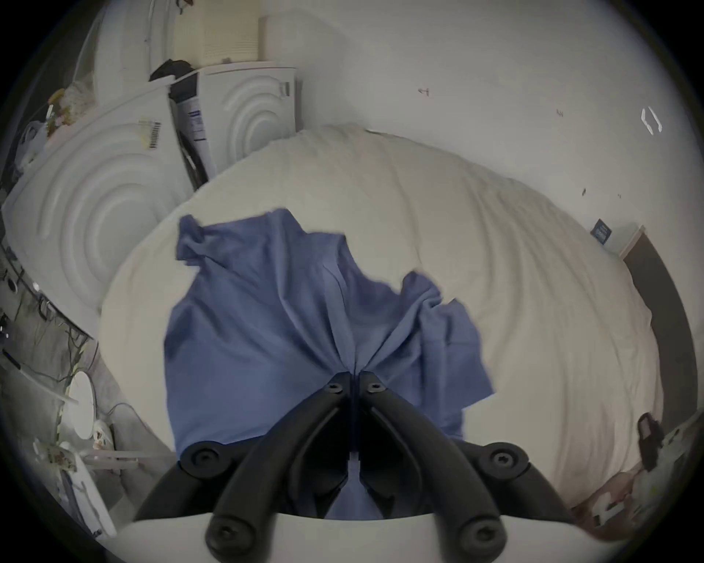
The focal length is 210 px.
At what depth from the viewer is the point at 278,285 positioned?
236 millimetres

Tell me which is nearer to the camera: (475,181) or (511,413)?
(511,413)

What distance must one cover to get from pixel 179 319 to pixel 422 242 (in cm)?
36.9

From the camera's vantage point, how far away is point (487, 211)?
1.427ft

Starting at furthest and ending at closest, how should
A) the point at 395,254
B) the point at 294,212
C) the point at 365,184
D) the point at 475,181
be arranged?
1. the point at 475,181
2. the point at 365,184
3. the point at 294,212
4. the point at 395,254

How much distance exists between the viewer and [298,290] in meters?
0.239

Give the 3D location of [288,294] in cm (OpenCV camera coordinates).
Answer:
(-7.3, 1.4, 23.2)

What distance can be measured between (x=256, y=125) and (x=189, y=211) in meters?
0.544

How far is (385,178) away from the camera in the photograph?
460 millimetres

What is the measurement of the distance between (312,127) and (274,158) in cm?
68.5

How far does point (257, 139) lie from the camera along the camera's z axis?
65.8cm

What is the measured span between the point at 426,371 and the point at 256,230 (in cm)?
30.0

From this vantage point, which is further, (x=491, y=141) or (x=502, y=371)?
(x=491, y=141)

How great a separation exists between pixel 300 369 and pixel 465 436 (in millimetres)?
194

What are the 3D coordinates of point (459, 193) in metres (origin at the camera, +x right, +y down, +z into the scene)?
(0.280, -0.231, 0.469)

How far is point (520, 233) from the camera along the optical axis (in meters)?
0.404

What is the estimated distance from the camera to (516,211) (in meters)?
0.484

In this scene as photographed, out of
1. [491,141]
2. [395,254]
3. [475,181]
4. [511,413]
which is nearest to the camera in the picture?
[511,413]

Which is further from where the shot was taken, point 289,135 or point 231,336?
point 289,135

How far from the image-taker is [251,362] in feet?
0.616

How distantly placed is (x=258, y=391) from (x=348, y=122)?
117.4cm

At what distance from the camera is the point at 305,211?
1.162 ft

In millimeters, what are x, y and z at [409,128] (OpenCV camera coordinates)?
(273, -742, 808)
